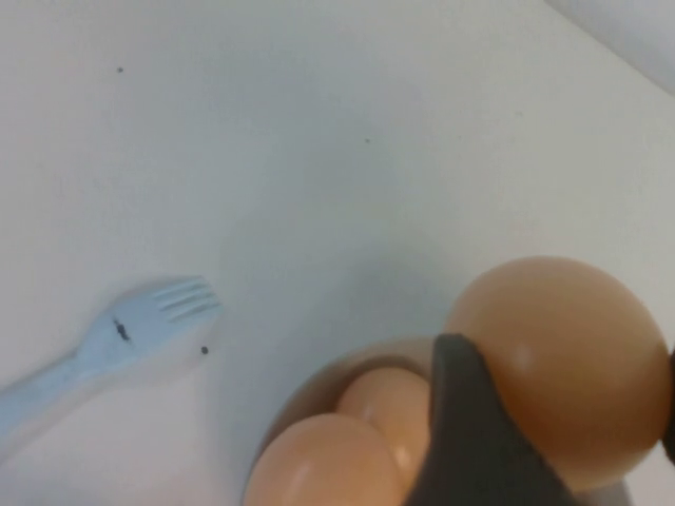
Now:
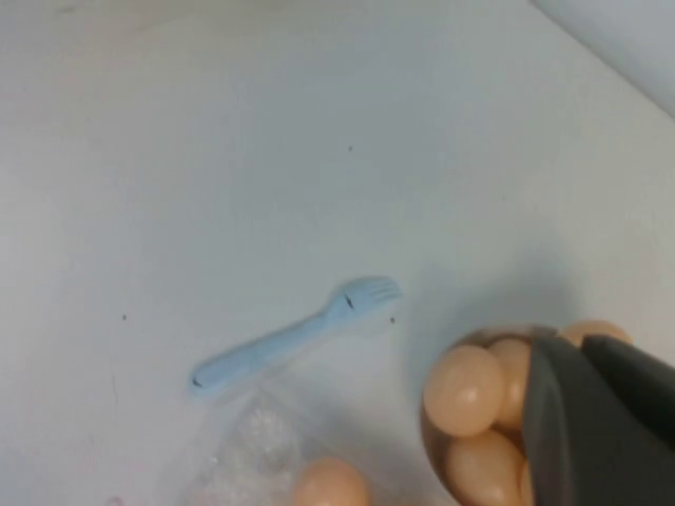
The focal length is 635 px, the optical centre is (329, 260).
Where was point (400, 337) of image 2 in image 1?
[218, 380]
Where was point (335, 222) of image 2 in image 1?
[95, 188]
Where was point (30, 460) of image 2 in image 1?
out of view
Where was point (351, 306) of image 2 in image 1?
[125, 337]
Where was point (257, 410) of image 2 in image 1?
out of view
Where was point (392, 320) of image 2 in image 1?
[204, 350]
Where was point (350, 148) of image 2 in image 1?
[117, 64]
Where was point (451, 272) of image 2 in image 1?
[296, 259]
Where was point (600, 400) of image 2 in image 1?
on the gripper
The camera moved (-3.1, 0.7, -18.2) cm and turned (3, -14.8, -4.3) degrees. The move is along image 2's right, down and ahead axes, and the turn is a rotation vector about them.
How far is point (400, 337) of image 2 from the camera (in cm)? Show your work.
In image 1: (218, 380)
Lens distortion: small
With the camera's turn undone = (218, 380) rotated by (-3, 14.8, 4.3) degrees = (373, 411)
Disparity in y = 411 - 337 = 74 px
Pixels from centre = 411 - 260 = 151 px
Depth = (focal length × move down - pixels from centre × move ahead) / disparity = (635 × 0.7 - 151 × (-18.2)) / 74 = (444.5 - (-2748.2)) / 74 = 3192.7 / 74 = 43.1 cm
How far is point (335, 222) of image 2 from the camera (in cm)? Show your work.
In image 1: (95, 188)
Lens distortion: small
With the camera's turn undone = (95, 188) rotated by (-3, 14.8, 4.3) degrees = (274, 214)
Disparity in x = 274 - 335 = -61 px
Pixels from centre = 274 - 329 = -55 px
Depth = (focal length × move right - pixels from centre × move ahead) / disparity = (635 × (-3.1) - (-55) × (-18.2)) / (-61) = (-1968.5 - 1001) / (-61) = -2969.5 / (-61) = 48.7 cm
